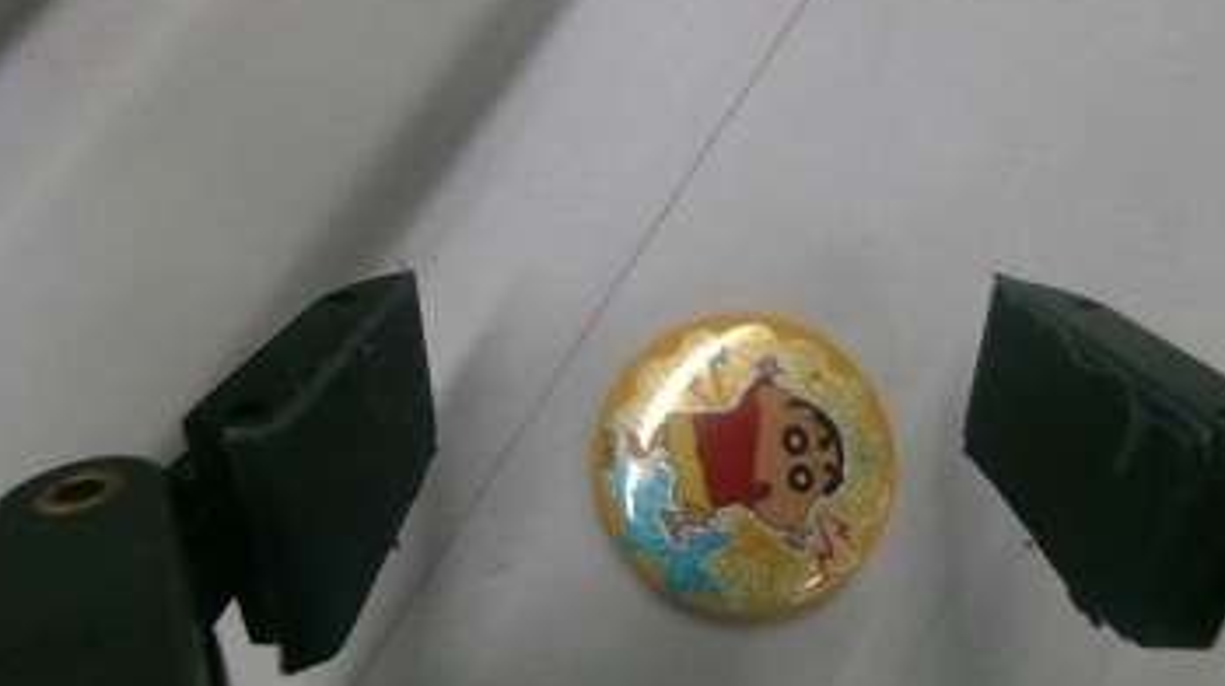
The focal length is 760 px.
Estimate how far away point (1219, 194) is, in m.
0.127
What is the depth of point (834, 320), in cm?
12.0
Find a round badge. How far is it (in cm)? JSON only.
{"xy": [747, 470], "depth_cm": 10.9}
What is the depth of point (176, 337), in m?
0.114
